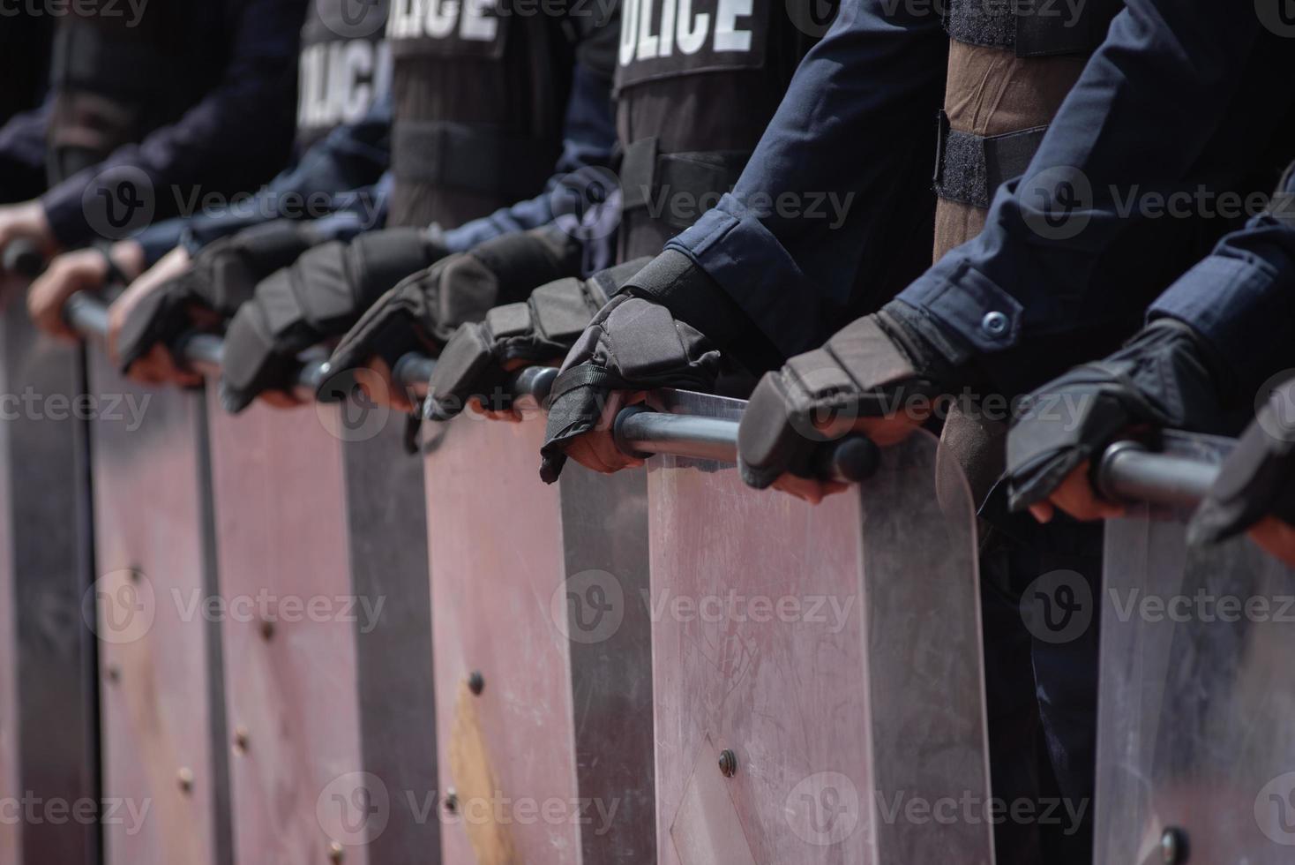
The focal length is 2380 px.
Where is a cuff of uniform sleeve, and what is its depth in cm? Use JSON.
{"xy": [755, 274], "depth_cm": 147.1}
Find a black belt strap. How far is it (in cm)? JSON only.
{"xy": [469, 158], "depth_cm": 199.1}
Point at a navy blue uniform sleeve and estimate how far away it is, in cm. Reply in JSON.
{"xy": [574, 157], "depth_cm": 191.5}
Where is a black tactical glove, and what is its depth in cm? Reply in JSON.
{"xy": [453, 296], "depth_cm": 165.6}
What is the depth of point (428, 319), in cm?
165.3
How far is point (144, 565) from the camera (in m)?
2.097
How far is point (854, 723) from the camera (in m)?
1.228
